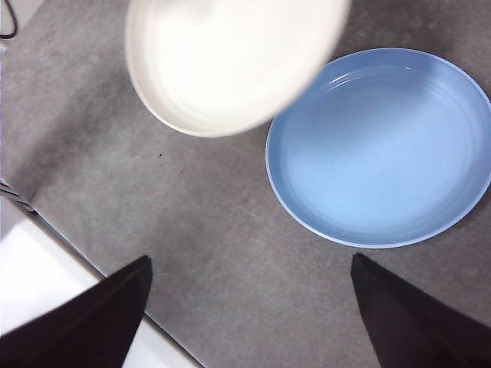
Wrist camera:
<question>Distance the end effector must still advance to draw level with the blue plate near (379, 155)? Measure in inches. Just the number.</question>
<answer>8.3</answer>
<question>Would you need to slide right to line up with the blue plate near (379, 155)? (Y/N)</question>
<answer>Y.</answer>
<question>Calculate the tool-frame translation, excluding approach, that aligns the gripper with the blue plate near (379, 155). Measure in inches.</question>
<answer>right 4.7; down 0.9</answer>
